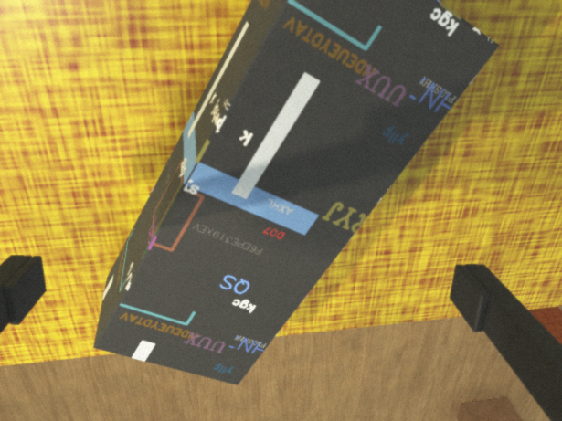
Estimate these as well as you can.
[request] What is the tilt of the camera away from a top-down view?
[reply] ~34 degrees
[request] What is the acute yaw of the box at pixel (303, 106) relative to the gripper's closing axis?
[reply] ~62 degrees
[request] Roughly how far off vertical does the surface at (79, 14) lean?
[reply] ~90 degrees
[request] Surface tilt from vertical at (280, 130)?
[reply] ~90 degrees
